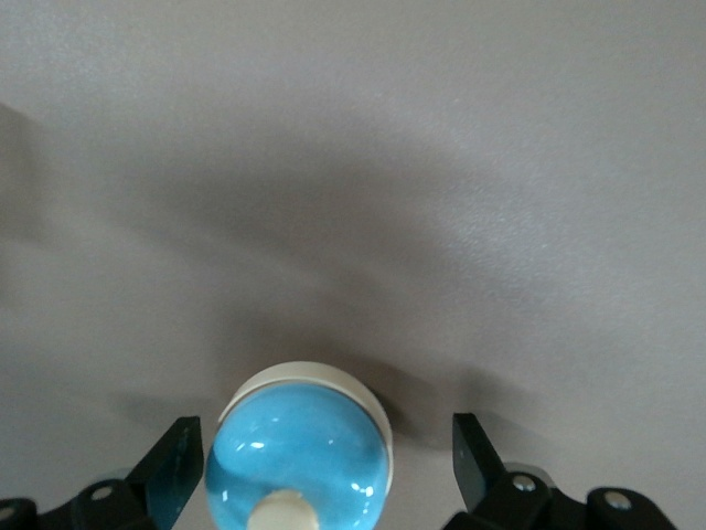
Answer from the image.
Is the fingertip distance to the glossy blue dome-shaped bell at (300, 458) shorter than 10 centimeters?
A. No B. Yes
B
